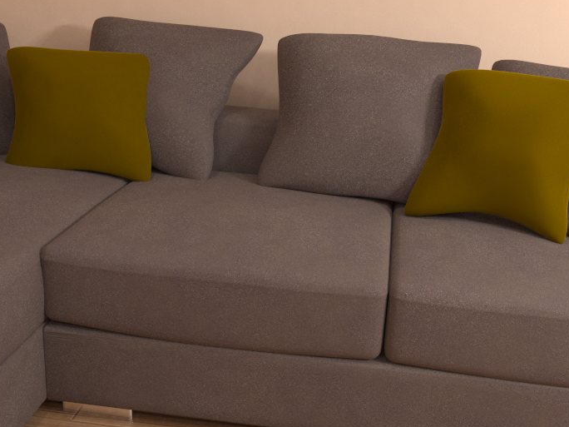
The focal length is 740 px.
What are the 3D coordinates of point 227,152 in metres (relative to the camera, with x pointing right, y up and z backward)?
(-0.23, 0.25, -2.98)

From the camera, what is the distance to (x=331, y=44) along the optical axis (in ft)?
8.94

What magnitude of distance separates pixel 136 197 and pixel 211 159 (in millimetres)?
390

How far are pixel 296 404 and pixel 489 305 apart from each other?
0.63 meters

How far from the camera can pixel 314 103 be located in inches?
105

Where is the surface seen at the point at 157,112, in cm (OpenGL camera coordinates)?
(-48, 38, -282)

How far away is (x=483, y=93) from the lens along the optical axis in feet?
7.97

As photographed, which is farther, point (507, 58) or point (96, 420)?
point (507, 58)

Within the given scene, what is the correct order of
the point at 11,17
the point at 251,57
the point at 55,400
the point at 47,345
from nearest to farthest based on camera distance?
the point at 47,345 → the point at 55,400 → the point at 251,57 → the point at 11,17

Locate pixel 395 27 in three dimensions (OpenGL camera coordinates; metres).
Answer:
(0.48, 0.80, -3.17)

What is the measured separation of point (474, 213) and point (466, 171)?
22 centimetres

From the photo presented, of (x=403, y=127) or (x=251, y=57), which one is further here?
(x=251, y=57)

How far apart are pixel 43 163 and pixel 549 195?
5.87ft

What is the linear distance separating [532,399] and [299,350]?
2.18 ft

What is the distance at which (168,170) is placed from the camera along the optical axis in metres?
2.85

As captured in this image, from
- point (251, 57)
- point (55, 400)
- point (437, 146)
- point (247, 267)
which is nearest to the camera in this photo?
point (247, 267)

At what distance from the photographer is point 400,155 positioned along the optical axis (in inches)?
102

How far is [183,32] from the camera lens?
117 inches

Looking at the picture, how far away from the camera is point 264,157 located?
2.96 meters

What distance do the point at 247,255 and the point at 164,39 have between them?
1221mm

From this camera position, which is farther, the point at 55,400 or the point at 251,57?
the point at 251,57

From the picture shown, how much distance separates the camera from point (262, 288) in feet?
6.69

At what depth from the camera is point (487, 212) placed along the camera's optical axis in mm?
2401
